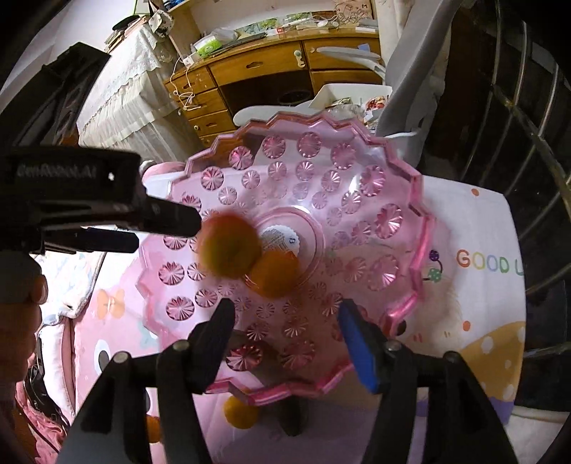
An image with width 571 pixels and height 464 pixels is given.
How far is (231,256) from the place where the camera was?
180 mm

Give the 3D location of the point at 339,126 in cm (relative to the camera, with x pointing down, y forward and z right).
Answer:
(-12.6, 20.2, 5.6)

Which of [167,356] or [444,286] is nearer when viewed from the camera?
[167,356]

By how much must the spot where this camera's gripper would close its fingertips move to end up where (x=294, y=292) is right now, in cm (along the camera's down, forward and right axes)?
(0.7, 7.1, 0.6)

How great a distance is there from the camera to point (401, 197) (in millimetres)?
159

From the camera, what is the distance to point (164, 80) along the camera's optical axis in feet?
2.85

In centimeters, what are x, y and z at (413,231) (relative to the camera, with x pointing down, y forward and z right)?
(-1.1, 14.0, 9.2)

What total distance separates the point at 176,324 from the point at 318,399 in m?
0.14

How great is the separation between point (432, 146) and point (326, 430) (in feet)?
2.81

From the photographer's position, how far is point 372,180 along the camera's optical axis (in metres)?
0.19

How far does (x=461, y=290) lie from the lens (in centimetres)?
16.1

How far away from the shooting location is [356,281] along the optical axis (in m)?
0.17

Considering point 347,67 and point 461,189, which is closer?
point 461,189

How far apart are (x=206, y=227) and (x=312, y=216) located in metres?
0.11

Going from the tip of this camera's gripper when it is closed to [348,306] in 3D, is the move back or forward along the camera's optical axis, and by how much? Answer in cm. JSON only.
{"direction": "back", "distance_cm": 2.6}

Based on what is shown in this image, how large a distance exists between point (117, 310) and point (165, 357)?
0.987 feet

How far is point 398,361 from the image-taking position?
0.06 meters

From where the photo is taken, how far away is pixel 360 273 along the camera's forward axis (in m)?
0.17

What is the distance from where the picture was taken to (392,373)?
58mm

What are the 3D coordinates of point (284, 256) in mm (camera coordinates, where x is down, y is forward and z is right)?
(9, 194, -1)

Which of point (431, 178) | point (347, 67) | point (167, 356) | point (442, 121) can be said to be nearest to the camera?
point (167, 356)

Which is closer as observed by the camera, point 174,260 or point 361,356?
point 361,356

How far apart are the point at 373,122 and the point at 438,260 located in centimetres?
49.3

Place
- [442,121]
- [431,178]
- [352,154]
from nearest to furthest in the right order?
[352,154]
[431,178]
[442,121]

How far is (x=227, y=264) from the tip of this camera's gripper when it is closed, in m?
0.08

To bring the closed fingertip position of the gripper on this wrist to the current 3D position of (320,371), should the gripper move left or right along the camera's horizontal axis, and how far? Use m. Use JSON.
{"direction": "right", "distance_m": 0.019}

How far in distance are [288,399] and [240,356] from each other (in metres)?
0.05
